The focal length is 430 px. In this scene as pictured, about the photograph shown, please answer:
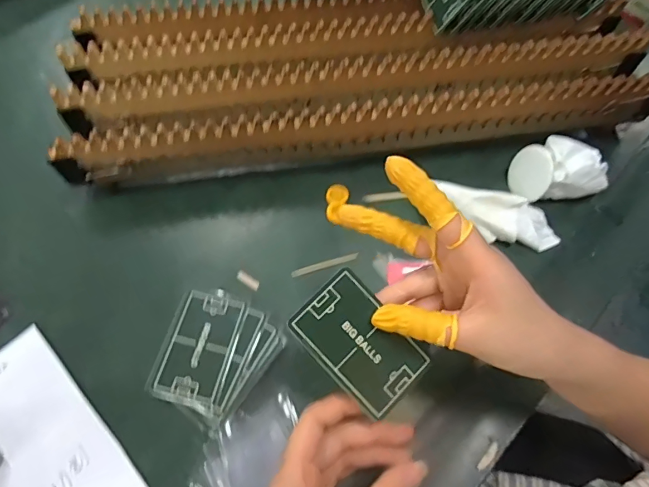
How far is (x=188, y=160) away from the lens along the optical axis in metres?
0.407

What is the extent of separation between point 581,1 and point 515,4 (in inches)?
2.91

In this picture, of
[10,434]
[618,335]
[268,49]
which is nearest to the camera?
[10,434]

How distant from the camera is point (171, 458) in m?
0.328

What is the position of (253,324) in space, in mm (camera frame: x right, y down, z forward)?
(-59, 67, 363)

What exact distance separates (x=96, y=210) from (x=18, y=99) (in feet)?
0.552

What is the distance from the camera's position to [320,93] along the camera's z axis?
413 mm

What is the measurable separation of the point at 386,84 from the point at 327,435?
314 mm

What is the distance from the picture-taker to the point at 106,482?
0.323 metres

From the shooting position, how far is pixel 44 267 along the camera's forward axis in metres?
0.391

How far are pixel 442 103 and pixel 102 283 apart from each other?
1.140 ft

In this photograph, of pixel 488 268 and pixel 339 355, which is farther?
pixel 339 355

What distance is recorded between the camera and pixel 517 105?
39.1 centimetres

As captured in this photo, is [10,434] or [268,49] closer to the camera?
[10,434]

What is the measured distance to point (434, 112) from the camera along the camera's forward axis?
0.388m

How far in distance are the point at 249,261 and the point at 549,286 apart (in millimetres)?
283

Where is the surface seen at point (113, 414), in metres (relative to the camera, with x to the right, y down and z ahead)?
(-0.163, 0.131, 0.341)

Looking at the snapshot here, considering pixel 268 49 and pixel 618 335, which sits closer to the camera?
pixel 268 49

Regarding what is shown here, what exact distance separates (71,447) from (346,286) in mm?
246

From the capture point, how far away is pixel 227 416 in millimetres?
335

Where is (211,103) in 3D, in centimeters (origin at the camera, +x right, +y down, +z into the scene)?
(-10.9, -13.6, 40.9)

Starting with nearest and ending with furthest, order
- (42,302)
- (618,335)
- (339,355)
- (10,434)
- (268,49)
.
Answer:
(339,355) < (10,434) < (42,302) < (268,49) < (618,335)

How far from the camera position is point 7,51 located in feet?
1.630
